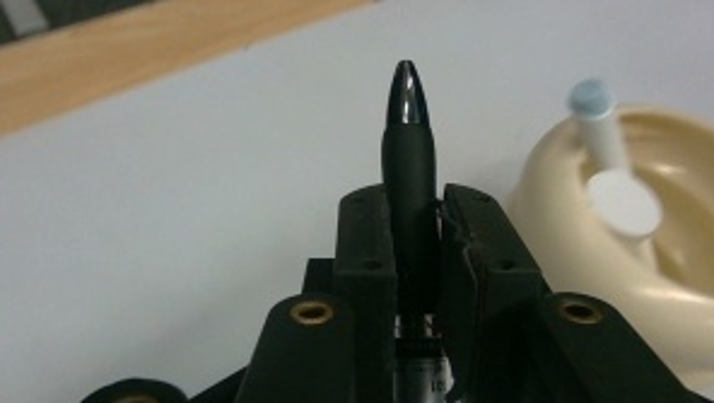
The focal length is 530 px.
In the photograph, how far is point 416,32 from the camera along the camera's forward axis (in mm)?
368

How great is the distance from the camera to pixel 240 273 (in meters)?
0.244

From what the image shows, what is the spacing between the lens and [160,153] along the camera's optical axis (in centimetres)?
28.0

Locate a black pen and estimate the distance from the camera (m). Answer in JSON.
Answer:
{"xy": [408, 165], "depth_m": 0.095}

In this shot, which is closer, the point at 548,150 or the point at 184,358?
the point at 548,150

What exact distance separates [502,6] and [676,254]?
0.251 metres

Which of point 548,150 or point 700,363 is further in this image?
point 548,150

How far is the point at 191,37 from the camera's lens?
0.369 meters

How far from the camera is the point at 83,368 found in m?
0.212

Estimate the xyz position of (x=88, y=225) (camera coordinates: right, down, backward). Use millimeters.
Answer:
(-128, 12, -250)

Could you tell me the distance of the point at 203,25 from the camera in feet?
1.237

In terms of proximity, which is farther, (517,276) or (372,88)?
(372,88)

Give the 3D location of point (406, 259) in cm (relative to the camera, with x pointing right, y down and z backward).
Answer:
(0.9, 1.0, -9.2)

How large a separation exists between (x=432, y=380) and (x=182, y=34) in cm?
34.6

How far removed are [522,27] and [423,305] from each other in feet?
1.144

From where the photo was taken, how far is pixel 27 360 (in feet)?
0.692

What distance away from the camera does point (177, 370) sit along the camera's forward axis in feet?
0.707

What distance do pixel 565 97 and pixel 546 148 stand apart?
0.183 meters
